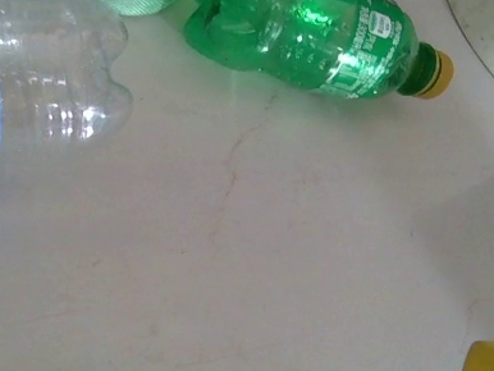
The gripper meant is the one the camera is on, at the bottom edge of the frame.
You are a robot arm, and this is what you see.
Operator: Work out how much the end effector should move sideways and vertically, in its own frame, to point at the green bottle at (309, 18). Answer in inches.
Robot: 1.9 to the right, then 1.6 up
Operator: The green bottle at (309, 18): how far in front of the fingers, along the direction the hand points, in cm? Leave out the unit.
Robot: 17.4
